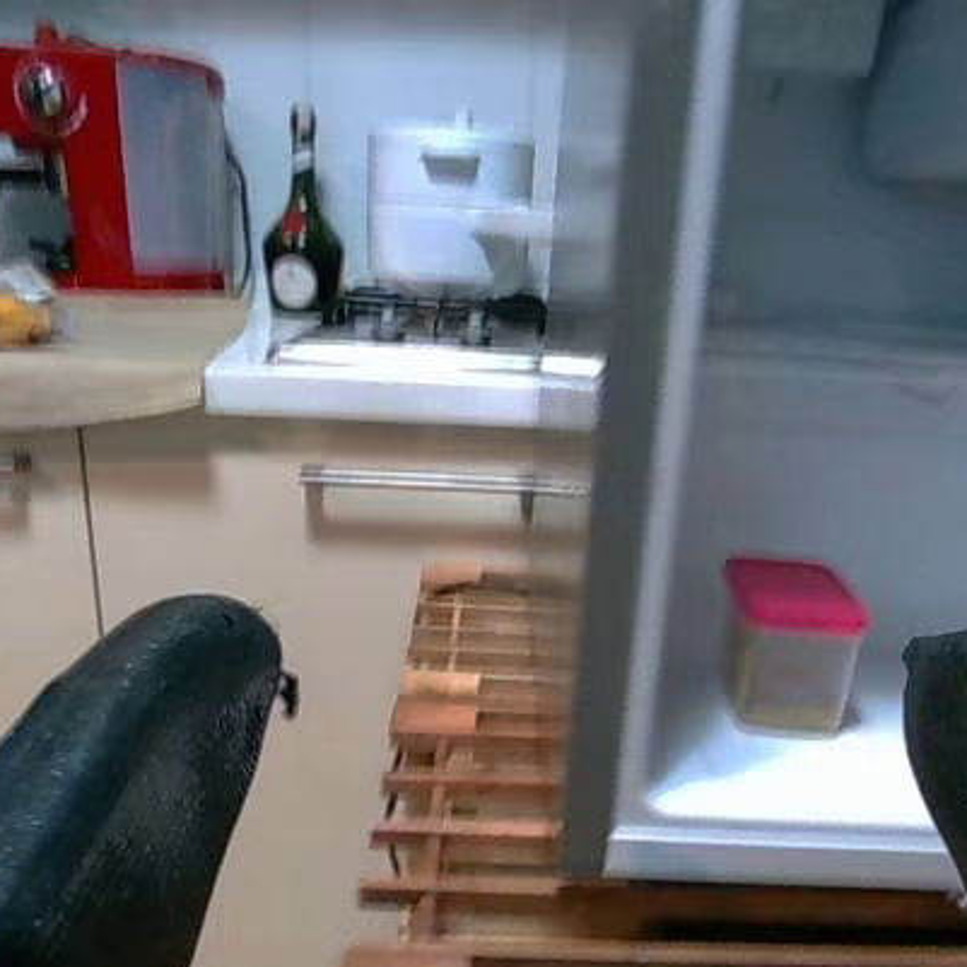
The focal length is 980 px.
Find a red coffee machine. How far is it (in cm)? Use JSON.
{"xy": [119, 126], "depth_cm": 99.1}
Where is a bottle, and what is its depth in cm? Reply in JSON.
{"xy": [302, 251], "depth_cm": 113.5}
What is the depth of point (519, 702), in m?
0.608
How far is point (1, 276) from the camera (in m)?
1.002
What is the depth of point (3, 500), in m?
0.812
